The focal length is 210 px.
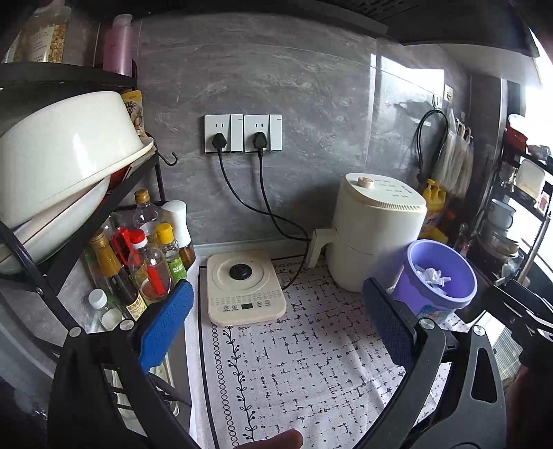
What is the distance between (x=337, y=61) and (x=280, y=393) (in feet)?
2.361

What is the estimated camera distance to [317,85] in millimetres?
424

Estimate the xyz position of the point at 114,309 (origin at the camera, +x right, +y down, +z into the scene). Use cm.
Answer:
(-32.8, 18.0, 31.2)

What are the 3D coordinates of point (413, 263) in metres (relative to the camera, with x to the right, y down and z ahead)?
(0.331, 0.102, 0.429)

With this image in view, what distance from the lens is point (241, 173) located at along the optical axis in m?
0.494

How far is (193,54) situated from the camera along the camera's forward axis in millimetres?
322

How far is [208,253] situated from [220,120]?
0.351 metres

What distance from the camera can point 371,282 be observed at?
0.102 m

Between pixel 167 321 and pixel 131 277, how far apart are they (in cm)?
33.9

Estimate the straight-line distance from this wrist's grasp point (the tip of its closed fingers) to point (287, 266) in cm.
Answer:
46.4

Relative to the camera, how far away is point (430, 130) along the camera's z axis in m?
0.551

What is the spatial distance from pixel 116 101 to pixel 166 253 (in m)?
0.345

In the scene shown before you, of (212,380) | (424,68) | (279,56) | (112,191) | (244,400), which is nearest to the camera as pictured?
(112,191)

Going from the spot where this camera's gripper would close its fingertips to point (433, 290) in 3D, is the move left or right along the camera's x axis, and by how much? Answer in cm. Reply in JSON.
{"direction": "right", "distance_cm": 27.6}

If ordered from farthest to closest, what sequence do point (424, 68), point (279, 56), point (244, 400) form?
point (424, 68)
point (279, 56)
point (244, 400)

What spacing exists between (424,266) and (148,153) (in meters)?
0.660

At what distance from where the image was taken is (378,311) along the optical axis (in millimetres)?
88

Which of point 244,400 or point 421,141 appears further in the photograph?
point 421,141

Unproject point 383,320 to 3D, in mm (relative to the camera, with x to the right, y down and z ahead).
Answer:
(50, 46, 82)

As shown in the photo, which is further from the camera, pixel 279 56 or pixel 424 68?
pixel 424 68

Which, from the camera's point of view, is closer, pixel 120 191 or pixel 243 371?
pixel 120 191

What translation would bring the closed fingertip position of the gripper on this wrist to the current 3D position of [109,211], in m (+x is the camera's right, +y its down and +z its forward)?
(-0.194, -0.046, 0.062)

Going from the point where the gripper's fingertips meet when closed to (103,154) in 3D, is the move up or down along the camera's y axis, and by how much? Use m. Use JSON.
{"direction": "up", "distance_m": 0.087}

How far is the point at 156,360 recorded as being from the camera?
0.066 m

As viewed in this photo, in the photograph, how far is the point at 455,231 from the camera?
65.0cm

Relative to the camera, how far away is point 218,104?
0.398m

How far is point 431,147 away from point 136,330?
2.857 ft
